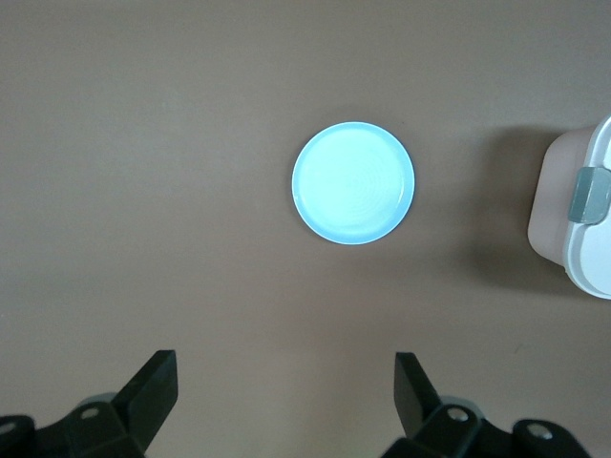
[request] Teleop check: in the wrist view, should I jog up or down to line up with the blue plate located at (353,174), and how far?
[reply] up 11.7cm
[request] The blue plate - right of the hand or not? (yes/no)
[reply] yes
[request] depth from camera for the blue plate
[reply] around 57.8cm
